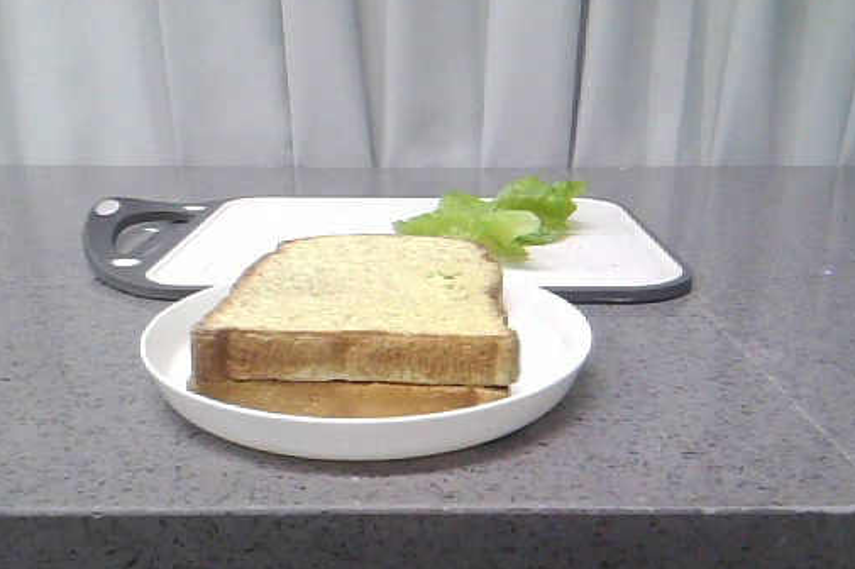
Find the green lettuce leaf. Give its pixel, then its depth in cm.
(537, 210), 53.4 cm
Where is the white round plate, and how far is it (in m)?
(549, 336), 0.375 m
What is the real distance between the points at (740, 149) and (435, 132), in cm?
30.9
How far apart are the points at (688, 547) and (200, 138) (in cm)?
71.4
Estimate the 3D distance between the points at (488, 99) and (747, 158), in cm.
27.0
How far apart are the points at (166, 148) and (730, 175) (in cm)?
57.5
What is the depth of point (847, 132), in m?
0.844
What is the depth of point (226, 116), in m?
0.824
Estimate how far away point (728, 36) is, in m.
0.818
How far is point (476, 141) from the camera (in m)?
0.854
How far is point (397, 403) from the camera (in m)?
0.294
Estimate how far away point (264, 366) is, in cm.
29.1
